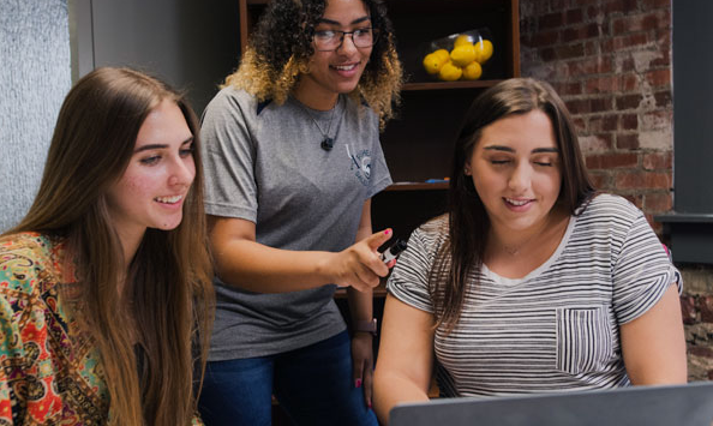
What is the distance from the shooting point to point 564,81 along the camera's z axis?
2966 mm

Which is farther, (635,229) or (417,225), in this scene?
(417,225)

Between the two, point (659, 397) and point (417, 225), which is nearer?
point (659, 397)

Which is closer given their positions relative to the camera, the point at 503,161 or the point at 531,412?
the point at 531,412

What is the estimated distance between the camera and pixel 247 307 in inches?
61.9

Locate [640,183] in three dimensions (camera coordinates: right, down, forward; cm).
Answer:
(111, -12, 280)

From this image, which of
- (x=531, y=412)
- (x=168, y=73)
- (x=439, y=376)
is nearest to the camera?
(x=531, y=412)

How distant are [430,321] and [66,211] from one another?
72 cm

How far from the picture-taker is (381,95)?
1786 millimetres

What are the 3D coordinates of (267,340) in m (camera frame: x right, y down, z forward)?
(-0.20, 0.28, 1.57)

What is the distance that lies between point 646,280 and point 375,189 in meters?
0.72

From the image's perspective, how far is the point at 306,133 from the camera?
1611 millimetres

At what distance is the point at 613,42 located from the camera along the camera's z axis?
2.84m

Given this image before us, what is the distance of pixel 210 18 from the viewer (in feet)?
9.62

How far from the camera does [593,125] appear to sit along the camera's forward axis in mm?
2901

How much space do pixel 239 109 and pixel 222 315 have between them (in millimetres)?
458

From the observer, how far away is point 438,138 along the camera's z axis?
2931mm

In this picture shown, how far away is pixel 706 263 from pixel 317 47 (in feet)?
6.18

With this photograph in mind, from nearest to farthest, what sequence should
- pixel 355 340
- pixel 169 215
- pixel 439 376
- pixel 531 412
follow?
pixel 531 412 → pixel 169 215 → pixel 439 376 → pixel 355 340

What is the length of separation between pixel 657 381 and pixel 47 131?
4.96ft

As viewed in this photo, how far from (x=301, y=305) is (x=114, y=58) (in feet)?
3.59

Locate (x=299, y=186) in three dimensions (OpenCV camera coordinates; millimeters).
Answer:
(-128, -59, 1572)

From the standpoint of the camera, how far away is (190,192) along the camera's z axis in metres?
1.31
